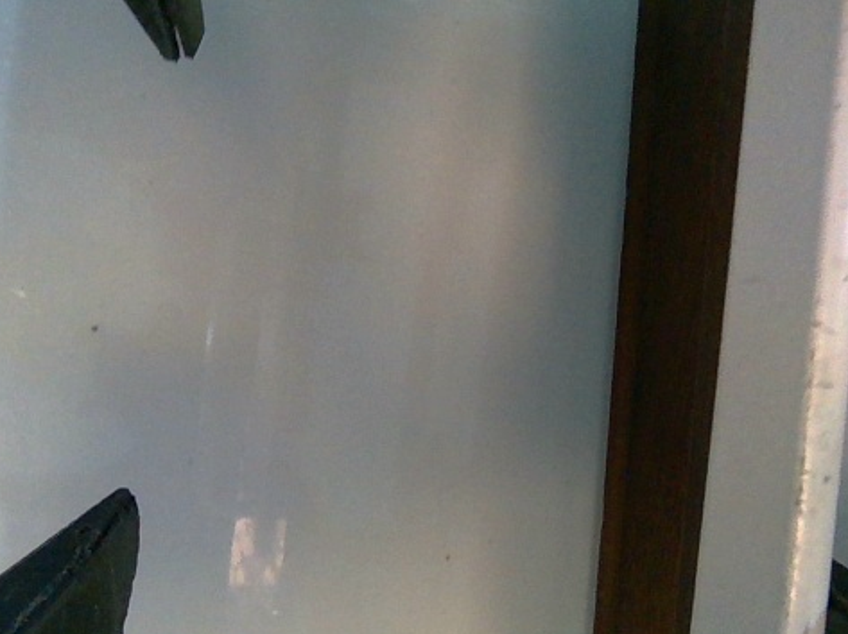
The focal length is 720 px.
State the distance between the gripper fingertips and the handle @ (x=822, y=362). In cm, please. Round it. Answer in a sentence.
=> From the fingertips, the distance to the handle @ (x=822, y=362) comes to 5 centimeters.
